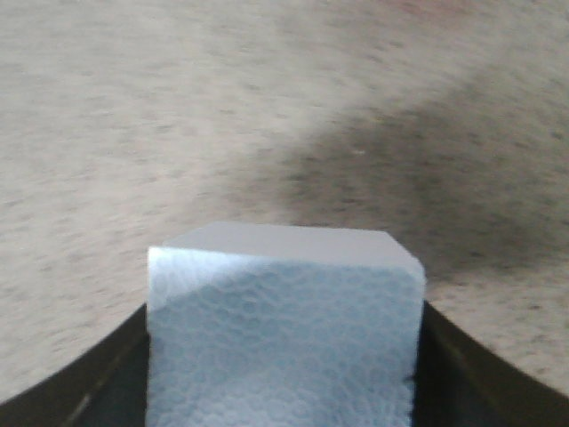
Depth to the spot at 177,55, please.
Around 21.5 centimeters
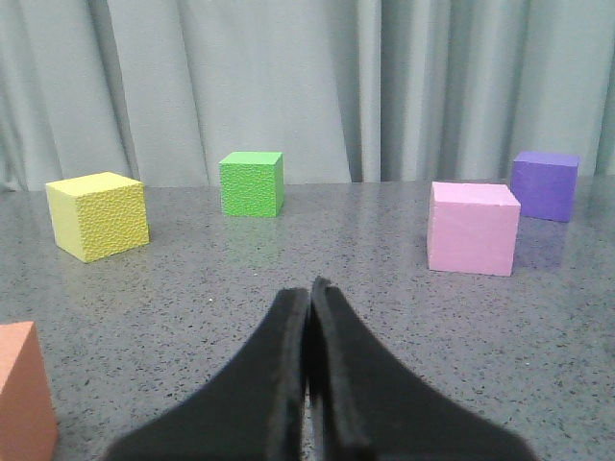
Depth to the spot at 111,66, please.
Around 60.2 centimeters
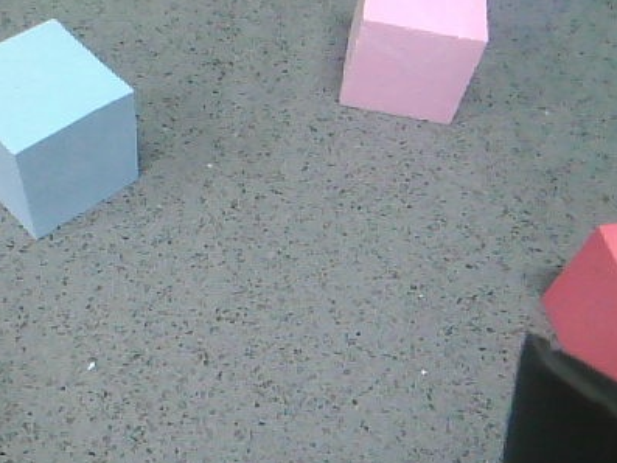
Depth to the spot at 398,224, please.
Around 38.1 centimeters
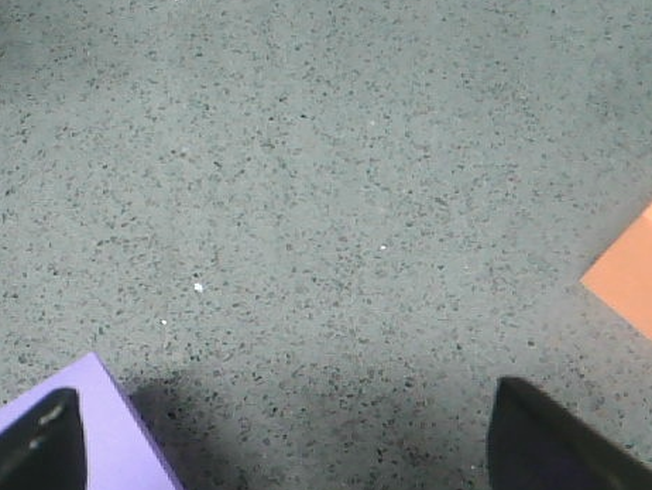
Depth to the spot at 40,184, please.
Around 31.5 centimeters
